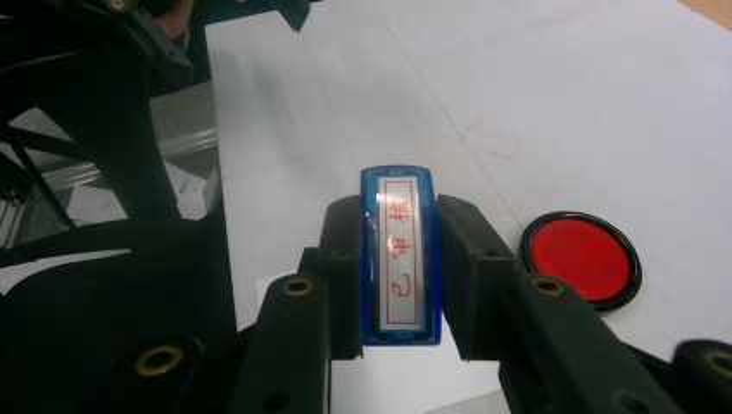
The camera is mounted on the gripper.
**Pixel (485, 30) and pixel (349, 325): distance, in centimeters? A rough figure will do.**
Somewhere around 41 centimeters.

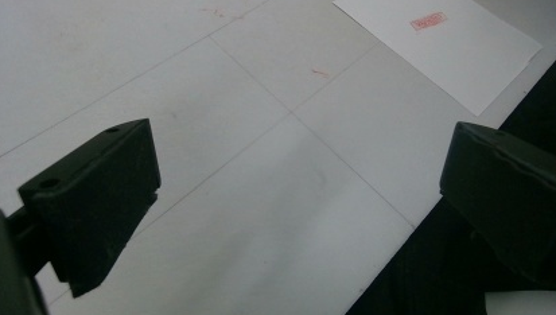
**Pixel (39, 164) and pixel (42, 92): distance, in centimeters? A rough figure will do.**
Somewhere around 5 centimeters.

